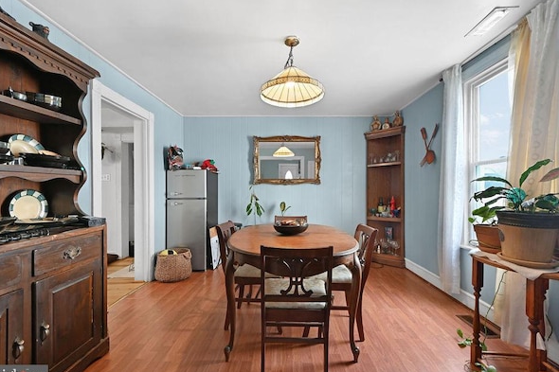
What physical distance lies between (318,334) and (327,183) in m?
2.80

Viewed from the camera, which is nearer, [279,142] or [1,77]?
[1,77]

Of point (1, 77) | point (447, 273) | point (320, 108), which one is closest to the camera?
point (1, 77)

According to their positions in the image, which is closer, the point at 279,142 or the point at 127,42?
the point at 127,42

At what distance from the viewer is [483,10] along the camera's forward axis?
1.79 m

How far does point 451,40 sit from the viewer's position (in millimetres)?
2166

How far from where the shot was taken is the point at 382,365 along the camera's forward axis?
68.0 inches

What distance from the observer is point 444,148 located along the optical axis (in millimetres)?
2766

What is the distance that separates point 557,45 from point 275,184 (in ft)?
11.3

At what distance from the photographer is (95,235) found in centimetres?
178

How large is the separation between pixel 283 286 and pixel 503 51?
264 centimetres

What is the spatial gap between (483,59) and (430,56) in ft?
1.53

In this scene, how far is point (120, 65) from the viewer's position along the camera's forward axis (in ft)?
8.73

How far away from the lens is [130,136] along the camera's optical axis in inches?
184

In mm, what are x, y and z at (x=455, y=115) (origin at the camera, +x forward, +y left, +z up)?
(2638, -1810, 721)

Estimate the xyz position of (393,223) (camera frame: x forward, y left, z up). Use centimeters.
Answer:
(417, -185, -61)

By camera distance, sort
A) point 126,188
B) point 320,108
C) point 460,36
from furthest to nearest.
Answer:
point 126,188, point 320,108, point 460,36

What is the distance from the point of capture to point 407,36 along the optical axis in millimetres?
2103

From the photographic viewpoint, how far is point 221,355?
1862mm

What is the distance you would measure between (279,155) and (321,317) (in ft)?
10.1

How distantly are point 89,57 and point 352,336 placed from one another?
10.3 feet

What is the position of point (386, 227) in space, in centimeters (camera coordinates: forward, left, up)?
(423, -174, -68)

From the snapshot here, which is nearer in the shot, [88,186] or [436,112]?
[88,186]
